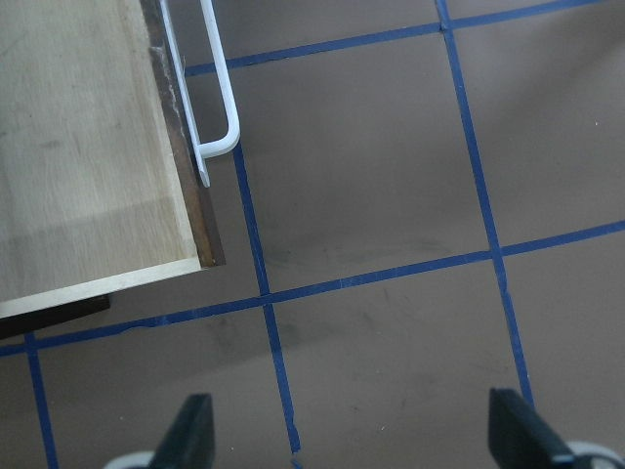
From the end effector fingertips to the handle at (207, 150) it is 20.8 cm.
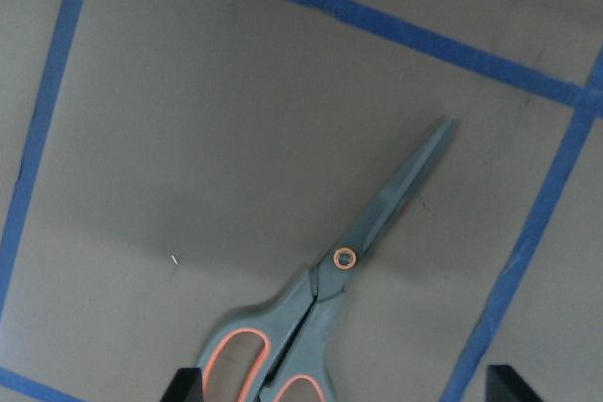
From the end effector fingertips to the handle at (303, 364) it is 7.7 cm.
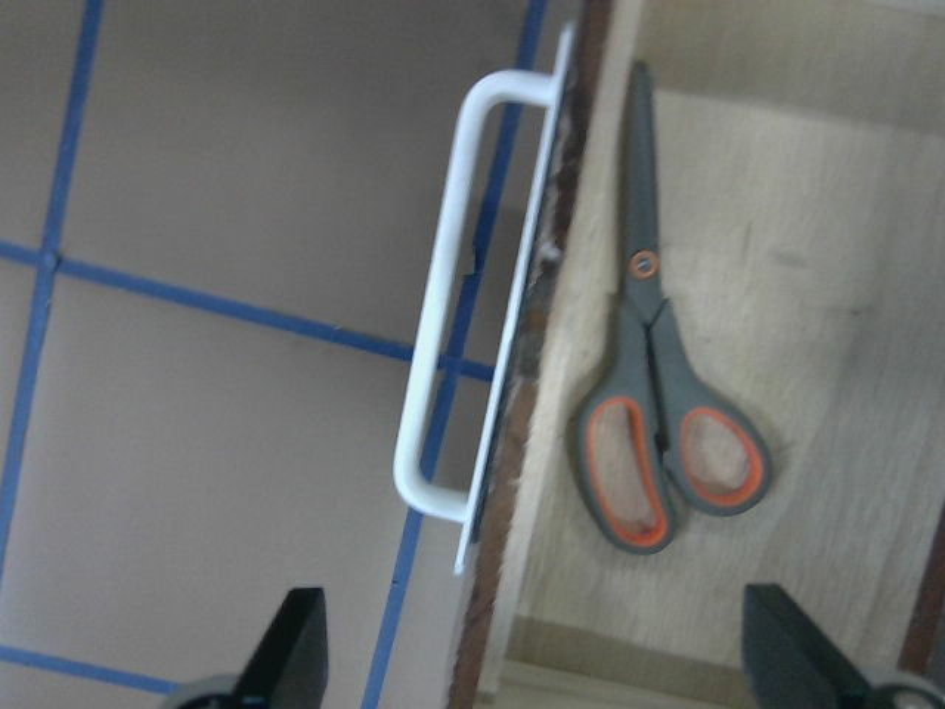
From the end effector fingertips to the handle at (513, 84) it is 17.6 cm.
